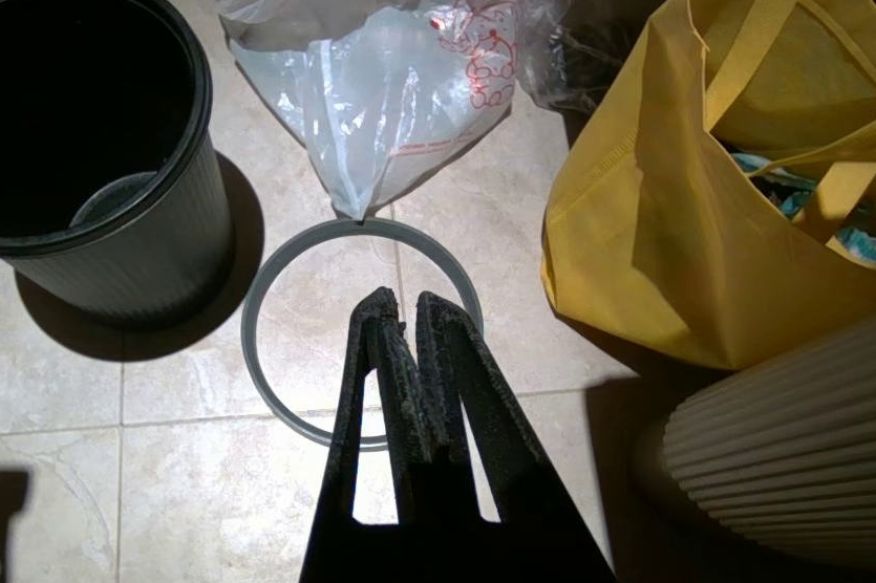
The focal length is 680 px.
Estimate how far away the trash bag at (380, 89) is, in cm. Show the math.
Real size ~ 29.3 cm
Endpoints: (256, 89), (513, 89)
Apparent size = 513 - 256 = 257 px
Depth = focal length * real size / apparent size = 680 * 29.3 / 257 = 77.5 cm
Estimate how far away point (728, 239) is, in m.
0.461
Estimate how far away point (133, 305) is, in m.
0.662
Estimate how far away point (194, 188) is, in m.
0.597
